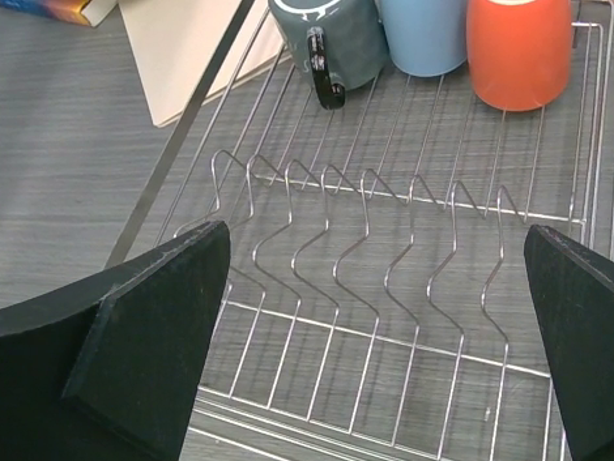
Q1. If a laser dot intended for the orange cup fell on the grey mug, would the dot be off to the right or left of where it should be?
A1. left

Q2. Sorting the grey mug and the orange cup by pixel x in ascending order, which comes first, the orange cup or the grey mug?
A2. the grey mug

